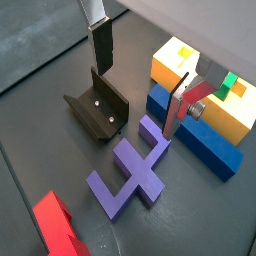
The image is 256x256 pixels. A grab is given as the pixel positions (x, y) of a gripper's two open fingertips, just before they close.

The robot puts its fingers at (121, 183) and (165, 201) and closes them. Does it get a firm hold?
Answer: Yes

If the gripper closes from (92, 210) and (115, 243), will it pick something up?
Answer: No

